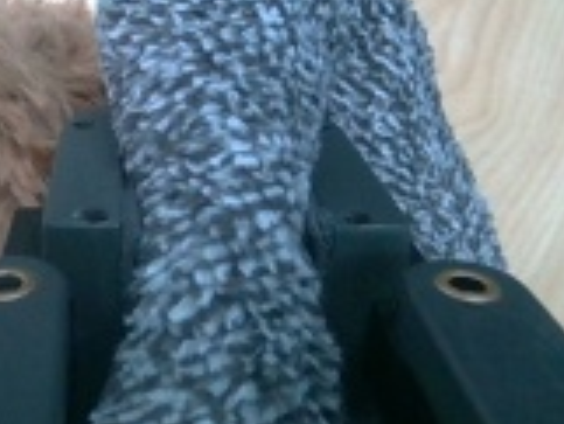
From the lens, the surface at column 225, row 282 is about 0.081m away.
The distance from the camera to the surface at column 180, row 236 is 0.084m.
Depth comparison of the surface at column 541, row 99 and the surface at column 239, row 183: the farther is the surface at column 541, row 99.
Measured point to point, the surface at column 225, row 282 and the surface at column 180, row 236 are 0.008m apart.
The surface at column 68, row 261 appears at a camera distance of 0.080m.
